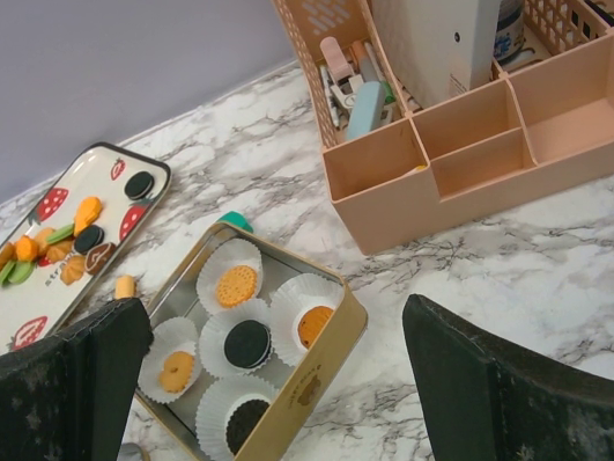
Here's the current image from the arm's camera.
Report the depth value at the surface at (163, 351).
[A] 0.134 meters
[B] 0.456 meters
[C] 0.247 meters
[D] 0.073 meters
B
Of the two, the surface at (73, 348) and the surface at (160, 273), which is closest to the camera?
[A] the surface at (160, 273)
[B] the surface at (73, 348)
B
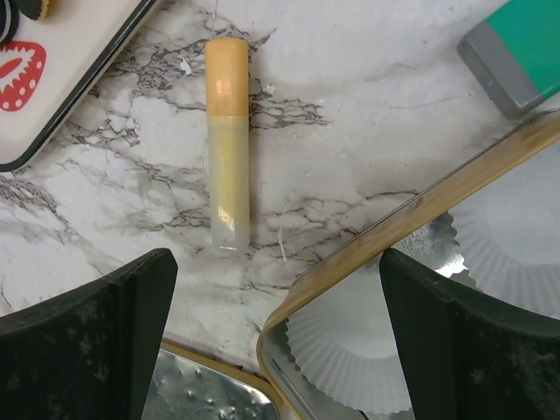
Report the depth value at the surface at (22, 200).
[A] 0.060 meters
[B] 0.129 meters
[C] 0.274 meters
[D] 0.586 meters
C
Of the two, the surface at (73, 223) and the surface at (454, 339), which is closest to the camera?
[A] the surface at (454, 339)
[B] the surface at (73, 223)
A
